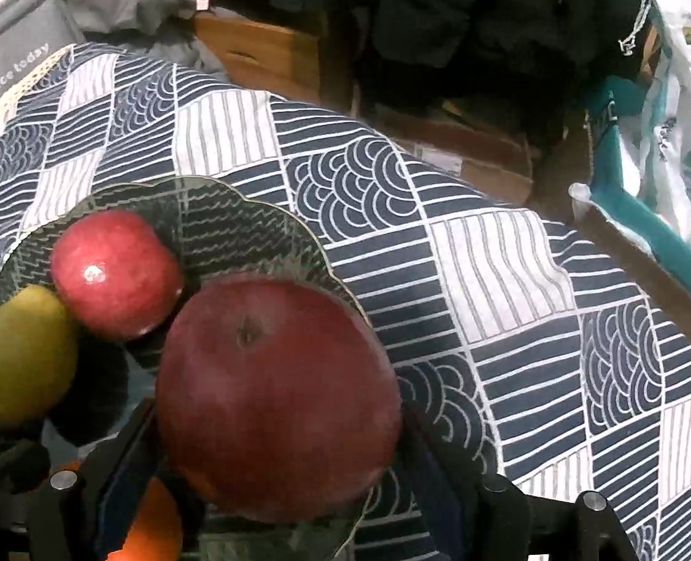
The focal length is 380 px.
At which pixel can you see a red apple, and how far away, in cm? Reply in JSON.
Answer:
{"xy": [115, 274], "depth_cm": 15.5}

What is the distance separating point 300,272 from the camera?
197 mm

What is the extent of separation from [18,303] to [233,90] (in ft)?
0.684

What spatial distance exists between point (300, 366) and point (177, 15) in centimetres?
85.8

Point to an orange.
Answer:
[140,543]

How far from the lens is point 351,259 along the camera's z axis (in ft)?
0.679

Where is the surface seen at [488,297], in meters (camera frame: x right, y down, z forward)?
(0.076, 0.008, 0.192)

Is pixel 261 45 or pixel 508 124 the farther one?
pixel 261 45

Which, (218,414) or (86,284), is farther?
(86,284)

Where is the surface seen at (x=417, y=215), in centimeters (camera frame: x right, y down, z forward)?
(4.1, -3.6, 20.8)

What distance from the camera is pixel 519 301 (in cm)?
18.9

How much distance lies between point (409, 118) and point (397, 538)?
2.098 feet

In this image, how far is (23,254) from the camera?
0.562 feet

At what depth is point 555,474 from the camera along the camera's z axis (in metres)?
0.157

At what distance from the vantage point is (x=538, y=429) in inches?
6.36

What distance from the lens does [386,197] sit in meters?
0.216

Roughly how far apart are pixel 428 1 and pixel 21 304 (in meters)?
0.449

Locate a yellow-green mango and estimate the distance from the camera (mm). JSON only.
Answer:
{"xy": [22, 353], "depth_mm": 134}

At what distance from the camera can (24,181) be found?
0.243m

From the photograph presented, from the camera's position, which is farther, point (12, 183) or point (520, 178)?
point (520, 178)
